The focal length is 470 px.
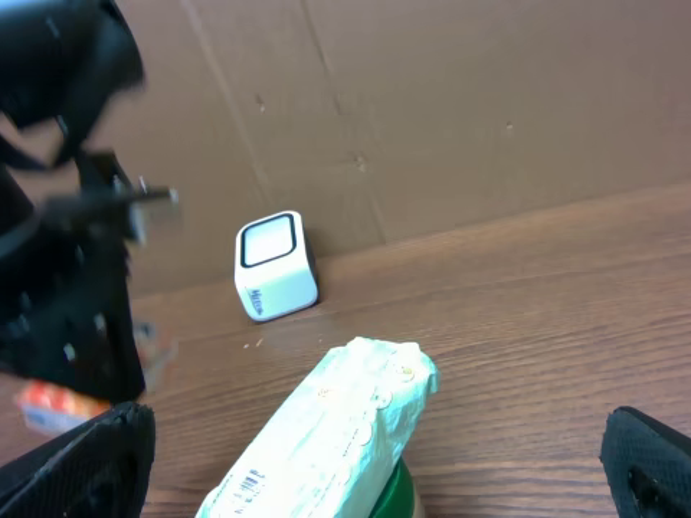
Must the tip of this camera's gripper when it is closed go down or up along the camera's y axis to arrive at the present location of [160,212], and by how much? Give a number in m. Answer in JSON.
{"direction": "up", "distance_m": 0.064}

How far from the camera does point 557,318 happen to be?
1.284 ft

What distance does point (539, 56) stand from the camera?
1.648ft

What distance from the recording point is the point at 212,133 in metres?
0.65

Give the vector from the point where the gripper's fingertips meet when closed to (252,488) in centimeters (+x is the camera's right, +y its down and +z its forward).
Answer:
(-4.3, 5.4, 8.7)

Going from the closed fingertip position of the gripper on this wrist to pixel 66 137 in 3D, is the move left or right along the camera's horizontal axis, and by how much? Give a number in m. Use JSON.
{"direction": "left", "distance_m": 0.129}

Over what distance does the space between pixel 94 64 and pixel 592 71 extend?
1.627 feet

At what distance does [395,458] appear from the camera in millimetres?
207

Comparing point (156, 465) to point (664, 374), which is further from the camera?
point (156, 465)

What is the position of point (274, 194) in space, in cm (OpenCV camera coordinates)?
(-9.9, -9.0, 66.8)

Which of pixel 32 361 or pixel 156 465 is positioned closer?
pixel 32 361

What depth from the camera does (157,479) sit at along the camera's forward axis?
1.281 ft

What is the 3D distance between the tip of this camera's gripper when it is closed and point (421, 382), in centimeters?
13.1

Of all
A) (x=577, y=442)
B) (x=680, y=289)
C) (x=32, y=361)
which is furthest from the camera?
(x=680, y=289)

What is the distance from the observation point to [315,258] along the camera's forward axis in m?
0.70

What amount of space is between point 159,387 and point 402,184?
14.82 inches

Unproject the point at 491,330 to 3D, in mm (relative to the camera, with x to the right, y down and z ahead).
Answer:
(131, 64, 410)

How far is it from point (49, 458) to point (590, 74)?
22.86 inches

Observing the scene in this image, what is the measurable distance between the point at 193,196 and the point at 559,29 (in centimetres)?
52.6

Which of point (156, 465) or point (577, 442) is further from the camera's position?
point (156, 465)

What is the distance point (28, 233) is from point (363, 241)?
0.48 meters

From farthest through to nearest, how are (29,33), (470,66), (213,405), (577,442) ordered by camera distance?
(470,66), (213,405), (577,442), (29,33)

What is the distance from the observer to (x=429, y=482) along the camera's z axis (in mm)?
296

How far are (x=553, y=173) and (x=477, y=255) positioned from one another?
14.6cm

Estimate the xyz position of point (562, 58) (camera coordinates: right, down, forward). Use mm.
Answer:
(241, -223, 497)

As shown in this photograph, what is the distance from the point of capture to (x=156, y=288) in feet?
2.66

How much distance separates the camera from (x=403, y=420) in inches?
8.31
